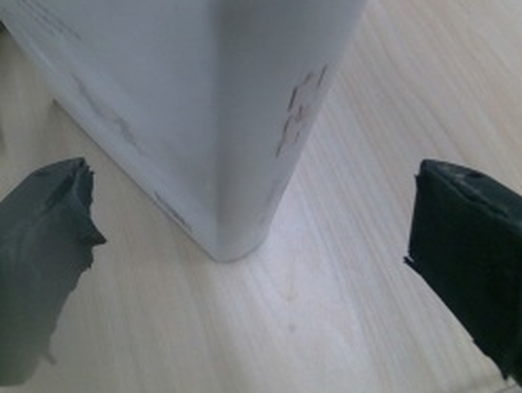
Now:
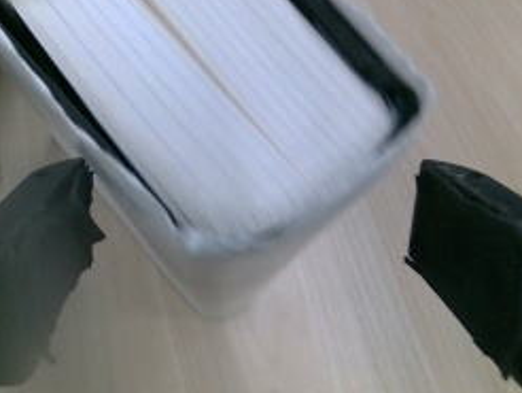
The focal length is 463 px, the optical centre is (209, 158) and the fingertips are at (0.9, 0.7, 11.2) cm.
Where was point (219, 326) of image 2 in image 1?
[232, 267]
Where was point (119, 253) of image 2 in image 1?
[129, 207]
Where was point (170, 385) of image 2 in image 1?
[189, 328]
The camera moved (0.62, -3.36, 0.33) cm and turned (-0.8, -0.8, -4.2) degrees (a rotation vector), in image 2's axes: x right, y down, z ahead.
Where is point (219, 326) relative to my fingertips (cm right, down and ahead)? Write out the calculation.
Same point in image 1: (232, 267)
Lens distortion: small
Without the rotation = (232, 267) rotated by (0.8, 0.8, 4.2) degrees = (231, 262)
Disparity in y = 262 - 326 = -64 px
Pixels from centre = 262 - 158 = 104 px
Depth = (focal length · move down - pixels from centre · move ahead) / disparity = (463 · (-3.36) - 104 · 0.33) / (-64) = (-1555.68 - 34.32) / (-64) = -1590 / (-64) = 24.8 cm
Right of the camera = (x - centre x) · depth / focal length = (219 - 209) · 24.8 / 463 = 0.5 cm
Down from the camera = (y - centre y) · depth / focal length = (326 - 158) · 24.8 / 463 = 9.0 cm
From the fingertips = (right, down, depth) - fingertips = (0.5, 9.0, 24.8) - (0.9, 0.7, 11.2) = (-0.4, 8.3, 13.6) cm
Would the fingertips close on that exact spot? no
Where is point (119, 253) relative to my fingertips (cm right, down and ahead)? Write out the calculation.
Same point in image 1: (129, 207)
Lens distortion: small
Without the rotation = (129, 207) rotated by (0.8, 0.8, 4.2) degrees = (133, 195)
Disparity in y = 195 - 253 = -58 px
Pixels from centre = 195 - 158 = 37 px
Depth = (focal length · move down - pixels from centre · move ahead) / disparity = (463 · (-3.36) - 37 · 0.33) / (-58) = (-1555.68 - 12.21) / (-58) = -1567.89 / (-58) = 27.0 cm
Right of the camera = (x - centre x) · depth / focal length = (119 - 209) · 27.0 / 463 = -5.2 cm
Down from the camera = (y - centre y) · depth / focal length = (253 - 158) · 27.0 / 463 = 5.5 cm
From the fingertips = (right, down, depth) - fingertips = (-5.2, 5.5, 27.0) - (0.9, 0.7, 11.2) = (-6.1, 4.8, 15.8) cm
Would the fingertips close on that exact spot? no
